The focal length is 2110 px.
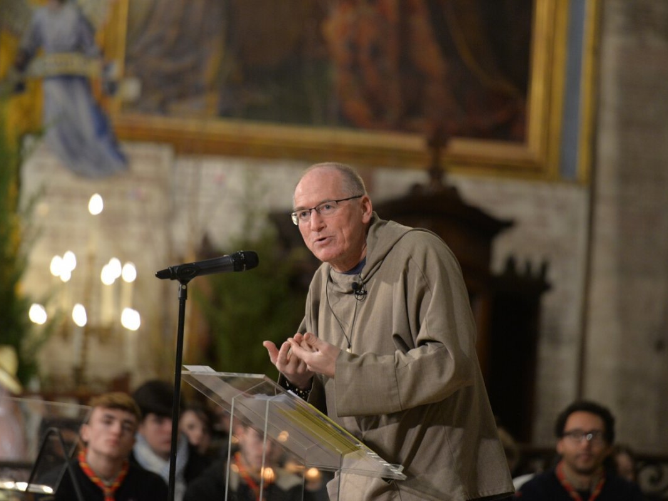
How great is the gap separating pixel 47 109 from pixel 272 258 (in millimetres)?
2738

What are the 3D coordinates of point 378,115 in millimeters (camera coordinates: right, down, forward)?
(457, -1386, 21705)

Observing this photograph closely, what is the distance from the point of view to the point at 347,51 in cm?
2169

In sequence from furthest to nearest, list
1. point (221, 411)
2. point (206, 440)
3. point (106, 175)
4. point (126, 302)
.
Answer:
point (106, 175) > point (126, 302) > point (221, 411) > point (206, 440)

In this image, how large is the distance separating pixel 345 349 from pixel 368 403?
50cm

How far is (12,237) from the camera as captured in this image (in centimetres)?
1830

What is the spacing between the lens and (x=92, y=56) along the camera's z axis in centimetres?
2076

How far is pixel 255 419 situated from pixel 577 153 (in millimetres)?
16552

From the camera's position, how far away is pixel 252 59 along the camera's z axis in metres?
21.4

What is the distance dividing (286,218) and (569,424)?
9600 millimetres

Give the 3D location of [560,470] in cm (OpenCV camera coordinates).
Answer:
(118, 115, 1101)

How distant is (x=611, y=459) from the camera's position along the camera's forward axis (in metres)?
12.4

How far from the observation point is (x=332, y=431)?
5586 mm

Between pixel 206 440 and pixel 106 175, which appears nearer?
pixel 206 440

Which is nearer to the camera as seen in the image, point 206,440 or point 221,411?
point 206,440

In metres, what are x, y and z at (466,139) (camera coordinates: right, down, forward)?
(1.37, -1.15, 21.83)

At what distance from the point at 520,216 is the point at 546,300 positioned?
903 millimetres

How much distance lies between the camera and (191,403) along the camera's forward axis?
1290 centimetres

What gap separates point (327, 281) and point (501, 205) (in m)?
15.5

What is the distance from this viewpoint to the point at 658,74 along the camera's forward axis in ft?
73.5

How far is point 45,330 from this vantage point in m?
18.1

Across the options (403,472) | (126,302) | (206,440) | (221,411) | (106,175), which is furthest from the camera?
(106,175)
